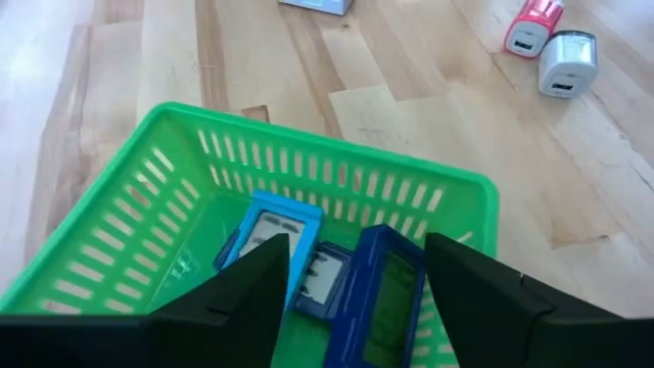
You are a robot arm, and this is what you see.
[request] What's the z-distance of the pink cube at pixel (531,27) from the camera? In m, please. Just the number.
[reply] 0.234
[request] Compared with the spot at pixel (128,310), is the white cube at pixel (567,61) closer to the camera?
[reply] no
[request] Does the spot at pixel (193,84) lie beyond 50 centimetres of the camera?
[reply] no
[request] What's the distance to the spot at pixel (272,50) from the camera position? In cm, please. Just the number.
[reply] 25.7
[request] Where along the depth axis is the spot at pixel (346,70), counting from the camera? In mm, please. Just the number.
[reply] 244
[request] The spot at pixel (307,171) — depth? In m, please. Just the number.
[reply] 0.149
